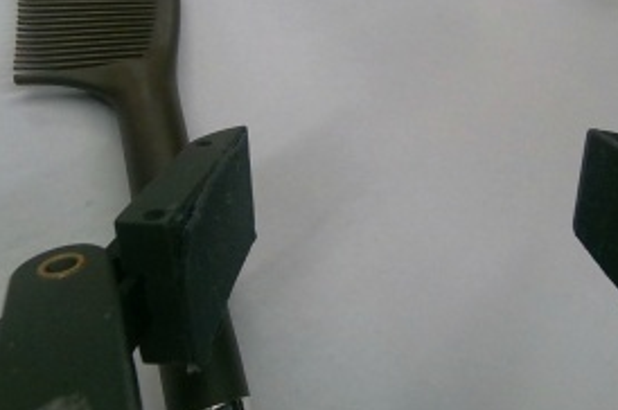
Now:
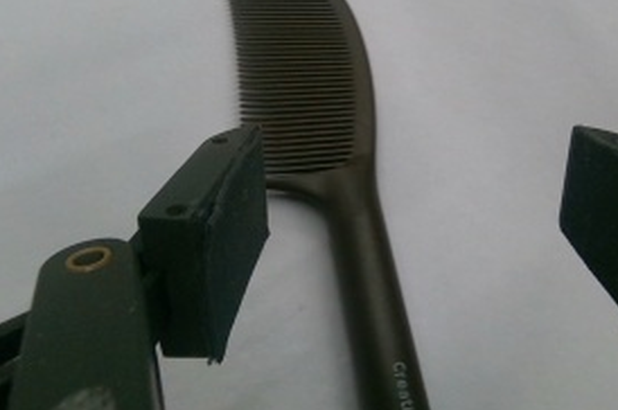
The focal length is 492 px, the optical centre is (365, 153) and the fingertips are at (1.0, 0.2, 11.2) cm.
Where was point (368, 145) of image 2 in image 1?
[169, 39]
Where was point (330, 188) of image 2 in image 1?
[121, 81]
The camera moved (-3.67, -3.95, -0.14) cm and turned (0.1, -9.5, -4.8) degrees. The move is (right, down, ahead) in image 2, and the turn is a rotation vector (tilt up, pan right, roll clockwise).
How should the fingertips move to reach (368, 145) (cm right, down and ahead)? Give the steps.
In image 1: (169, 39)
Lens distortion: small
With the camera's turn undone = (169, 39) rotated by (-0.1, 9.5, 4.8) degrees = (268, 33)
Disparity in y = 33 - 145 = -112 px
Pixels from centre = 33 - 153 = -120 px
Depth = (focal length × move down - pixels from centre × move ahead) / disparity = (492 × (-3.95) - (-120) × (-0.14)) / (-112) = (-1943.4 - 16.8) / (-112) = -1960.2 / (-112) = 17.5 cm
Right of the camera = (x - centre x) × depth / focal length = (368 - 365) × 17.5 / 492 = 0.1 cm
Down from the camera = (y - centre y) × depth / focal length = (145 - 153) × 17.5 / 492 = -0.3 cm
From the fingertips = (right, down, depth) - fingertips = (0.1, -0.3, 17.5) - (1.0, 0.2, 11.2) = (-0.9, -0.5, 6.3) cm
Between the fingers? no
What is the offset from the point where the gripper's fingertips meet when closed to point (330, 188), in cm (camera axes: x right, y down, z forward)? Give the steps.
In image 1: (121, 81)
Lens distortion: small
With the camera's turn undone = (121, 81) rotated by (-0.1, 9.5, 4.8) degrees = (222, 71)
Disparity in y = 71 - 188 = -117 px
Pixels from centre = 71 - 153 = -82 px
Depth = (focal length × move down - pixels from centre × move ahead) / disparity = (492 × (-3.95) - (-82) × (-0.14)) / (-117) = (-1943.4 - 11.48) / (-117) = -1954.88 / (-117) = 16.7 cm
Right of the camera = (x - centre x) × depth / focal length = (330 - 365) × 16.7 / 492 = -1.2 cm
Down from the camera = (y - centre y) × depth / focal length = (188 - 153) × 16.7 / 492 = 1.2 cm
From the fingertips = (right, down, depth) - fingertips = (-1.2, 1.2, 16.7) - (1.0, 0.2, 11.2) = (-2.2, 1.0, 5.5) cm
Between the fingers? no
